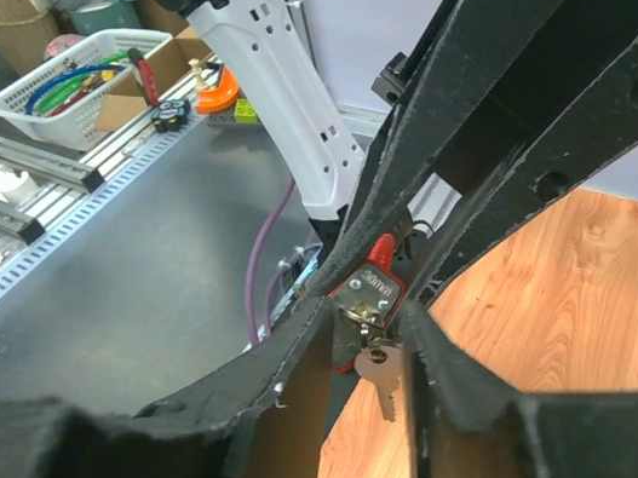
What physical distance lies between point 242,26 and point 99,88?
79.0cm

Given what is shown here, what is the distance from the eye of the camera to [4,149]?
90.1cm

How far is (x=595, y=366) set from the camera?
466mm

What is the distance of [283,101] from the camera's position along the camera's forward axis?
41.8 cm

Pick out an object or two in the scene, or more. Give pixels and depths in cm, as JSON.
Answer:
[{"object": "spare key", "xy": [379, 379], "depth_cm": 16.2}]

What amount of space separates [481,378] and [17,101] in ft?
4.234

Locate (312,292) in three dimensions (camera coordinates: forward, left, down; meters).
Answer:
(0.159, 0.001, 0.016)

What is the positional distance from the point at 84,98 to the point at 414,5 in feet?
2.309

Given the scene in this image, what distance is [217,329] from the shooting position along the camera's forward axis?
1.939ft

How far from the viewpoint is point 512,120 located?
14.8 cm

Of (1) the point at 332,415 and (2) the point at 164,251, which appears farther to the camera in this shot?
(2) the point at 164,251

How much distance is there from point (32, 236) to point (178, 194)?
197 mm

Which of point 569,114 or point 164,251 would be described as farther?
point 164,251

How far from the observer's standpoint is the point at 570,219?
594 millimetres

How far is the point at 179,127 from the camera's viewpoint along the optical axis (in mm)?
886

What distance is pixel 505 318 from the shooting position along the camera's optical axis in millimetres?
523

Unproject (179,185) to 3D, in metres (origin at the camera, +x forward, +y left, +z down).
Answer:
(0.782, 0.197, -0.076)

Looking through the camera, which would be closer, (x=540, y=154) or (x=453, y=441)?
(x=453, y=441)
